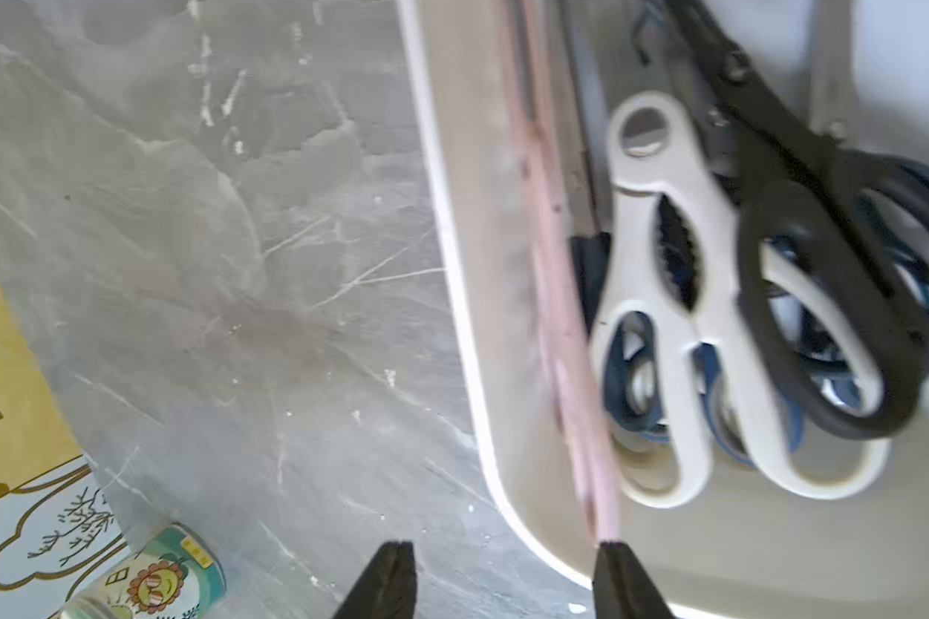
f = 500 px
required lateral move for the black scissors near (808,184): right
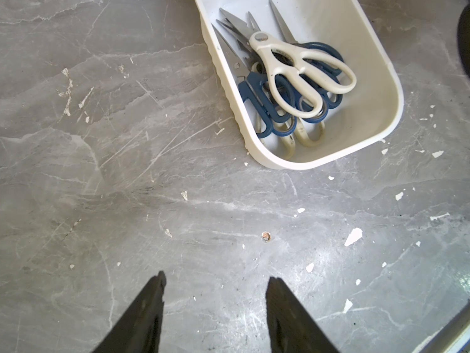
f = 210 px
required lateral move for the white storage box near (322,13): right
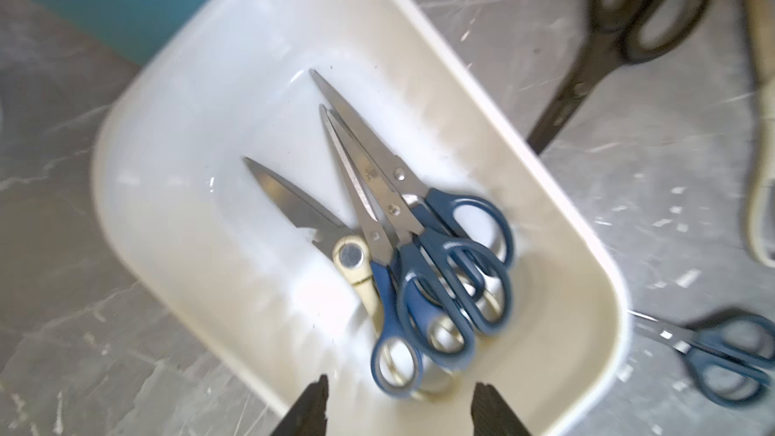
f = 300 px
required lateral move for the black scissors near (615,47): right
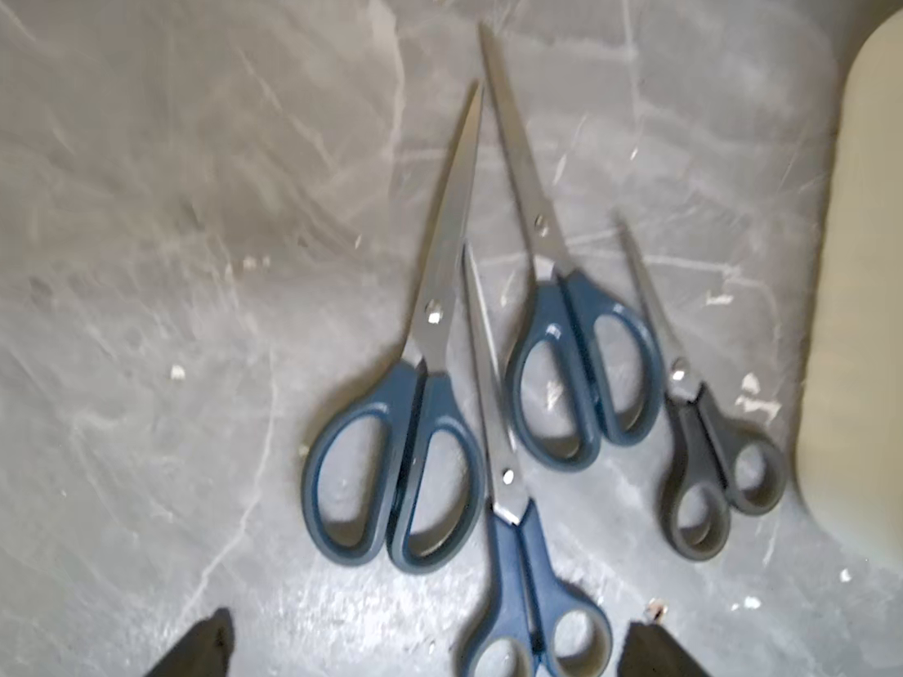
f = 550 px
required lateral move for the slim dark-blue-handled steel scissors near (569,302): right
